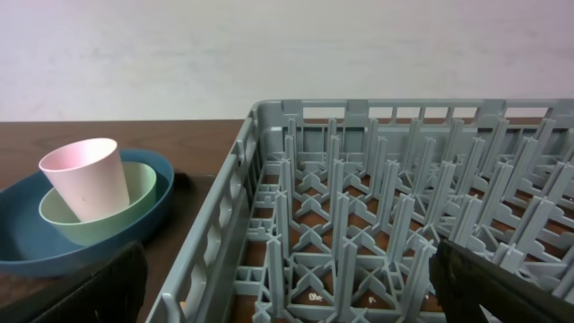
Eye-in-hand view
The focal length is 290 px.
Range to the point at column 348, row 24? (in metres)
0.506 m
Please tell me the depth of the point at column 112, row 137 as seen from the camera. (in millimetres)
572 mm
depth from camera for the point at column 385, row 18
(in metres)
0.495 m
